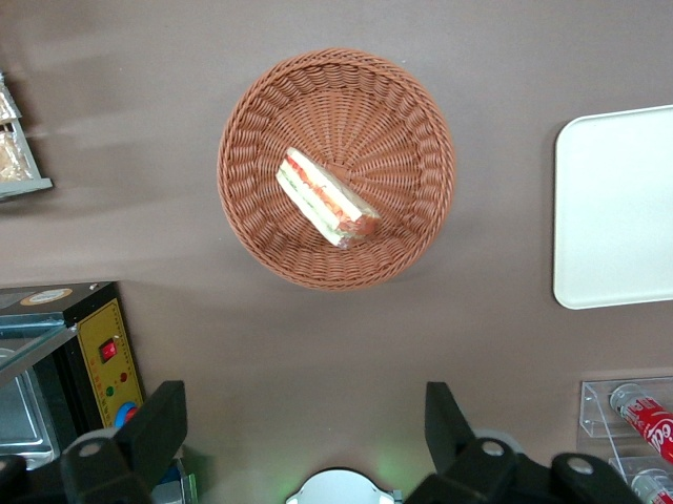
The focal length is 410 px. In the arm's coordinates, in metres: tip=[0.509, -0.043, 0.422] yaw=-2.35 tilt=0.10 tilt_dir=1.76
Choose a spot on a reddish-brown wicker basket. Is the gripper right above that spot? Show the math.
Reddish-brown wicker basket: pixel (344, 105)
Spot straight below the gripper: (341, 238)
Gap right in the picture ≈ 0.000 m
Gap up in the picture ≈ 0.150 m
Picture right, in the arm's axes = (cos(yaw), sin(yaw)) = (cos(-2.35), sin(-2.35)) = (-0.703, -0.711)
Picture up, in the arm's axes = (-sin(yaw), cos(yaw)) = (0.711, -0.703)
Move = gap right × picture right + gap up × picture up = 0.000 × (-0.703, -0.711) + 0.150 × (0.711, -0.703) = (0.107, -0.105) m
Goal = tip + move = (0.509, -0.043) + (0.107, -0.105) = (0.616, -0.148) m
Length of the move = √(0.107² + (-0.105)²) = 0.150 m
Lined up (within 0.02 m)? 0.150 ≥ 0.02, so no
